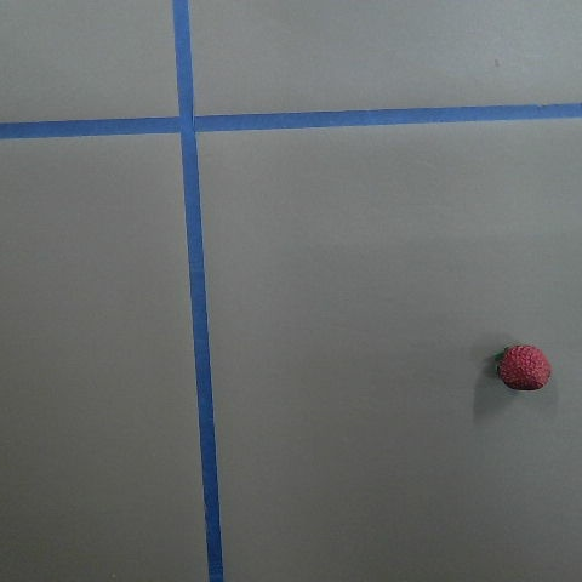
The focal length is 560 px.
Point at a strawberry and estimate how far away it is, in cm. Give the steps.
Pixel: (523, 366)
Edge pixels: (523, 344), (523, 389)
Apparent size = 389 − 344 = 45 px
Real size ≈ 3.0 cm
Distance from the camera = focal length × real size ÷ apparent size = 560 × 3.0 ÷ 45 = 37.3 cm
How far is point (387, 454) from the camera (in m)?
0.38
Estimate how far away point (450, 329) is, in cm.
37.9
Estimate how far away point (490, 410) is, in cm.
38.5
